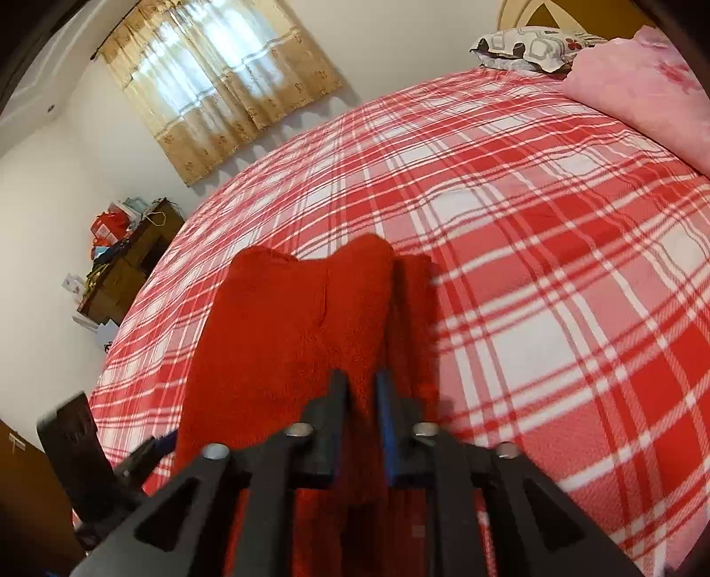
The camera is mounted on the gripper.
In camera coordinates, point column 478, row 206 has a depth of 0.231 m.
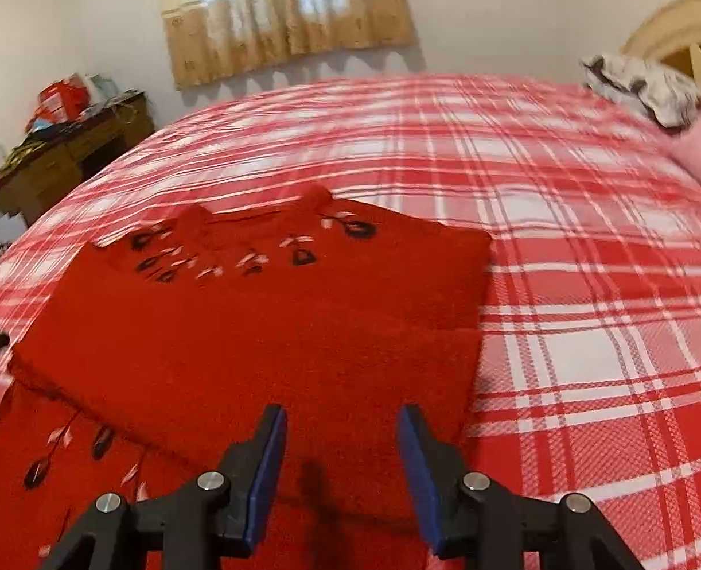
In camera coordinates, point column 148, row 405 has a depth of 0.166 m.
